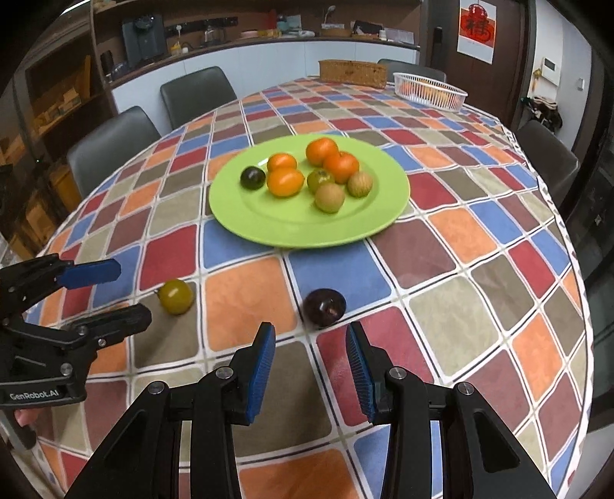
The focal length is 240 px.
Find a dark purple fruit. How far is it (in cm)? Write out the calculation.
Position in the image: (324, 308)
Opposite edges: (308, 321), (338, 292)
Span in the image = √((338 - 308)² + (321 - 292)²) = 42 px
Real span ≈ 2.8 cm
Depth = focal length · real span / span in the image = 240 · 2.8 / 42 = 16.0 cm
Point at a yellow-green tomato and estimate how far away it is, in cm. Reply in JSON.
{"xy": [177, 296], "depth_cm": 15.6}
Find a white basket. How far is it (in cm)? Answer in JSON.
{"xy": [430, 91], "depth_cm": 50.6}
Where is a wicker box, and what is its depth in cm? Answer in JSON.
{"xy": [352, 74], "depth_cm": 65.7}
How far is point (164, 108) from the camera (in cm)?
74.8
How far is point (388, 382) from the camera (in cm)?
7.4
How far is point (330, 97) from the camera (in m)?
0.540
